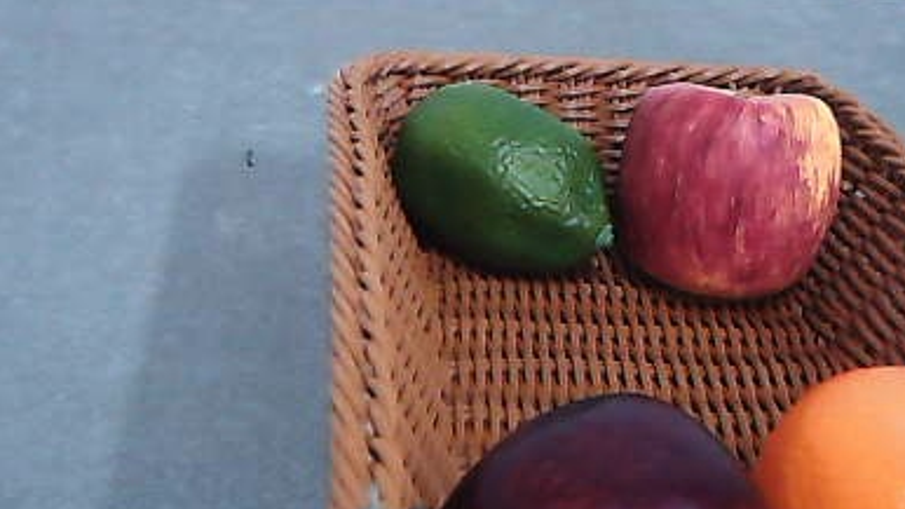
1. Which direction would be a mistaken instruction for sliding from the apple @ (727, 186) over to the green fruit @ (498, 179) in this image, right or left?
right
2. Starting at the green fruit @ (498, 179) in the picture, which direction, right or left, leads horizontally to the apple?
right
